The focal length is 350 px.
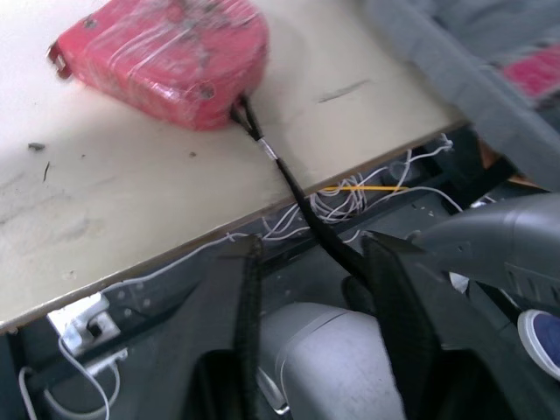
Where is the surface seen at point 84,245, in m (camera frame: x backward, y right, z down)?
(-0.101, -0.059, 0.011)

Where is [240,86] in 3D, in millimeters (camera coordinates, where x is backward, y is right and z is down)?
(-121, -15, -43)

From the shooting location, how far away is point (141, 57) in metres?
0.12

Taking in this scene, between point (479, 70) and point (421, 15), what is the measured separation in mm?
30

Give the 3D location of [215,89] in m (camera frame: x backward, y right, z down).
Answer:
(-0.115, -0.023, -0.040)

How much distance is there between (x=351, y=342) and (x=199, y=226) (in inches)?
6.16

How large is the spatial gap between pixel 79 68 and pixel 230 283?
101 mm

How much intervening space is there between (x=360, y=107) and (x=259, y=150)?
46mm

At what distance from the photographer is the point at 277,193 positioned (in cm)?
11.7

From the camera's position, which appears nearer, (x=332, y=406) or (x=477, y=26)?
(x=477, y=26)

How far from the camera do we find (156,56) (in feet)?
0.38

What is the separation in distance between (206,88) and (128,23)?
42 millimetres

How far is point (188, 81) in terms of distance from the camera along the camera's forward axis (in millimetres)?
114

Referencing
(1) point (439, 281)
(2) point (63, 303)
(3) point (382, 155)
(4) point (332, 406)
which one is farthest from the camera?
(4) point (332, 406)

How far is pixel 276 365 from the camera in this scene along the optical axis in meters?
0.26

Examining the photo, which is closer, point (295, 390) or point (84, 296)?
point (84, 296)

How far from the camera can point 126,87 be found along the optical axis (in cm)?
11.7

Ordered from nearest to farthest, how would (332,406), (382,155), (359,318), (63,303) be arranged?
(63,303) → (382,155) → (332,406) → (359,318)

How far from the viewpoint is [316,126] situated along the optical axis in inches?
5.09

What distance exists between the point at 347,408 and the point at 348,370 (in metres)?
0.02

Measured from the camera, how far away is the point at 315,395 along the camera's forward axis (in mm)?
205

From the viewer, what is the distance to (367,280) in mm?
91

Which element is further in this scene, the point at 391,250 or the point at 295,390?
the point at 295,390
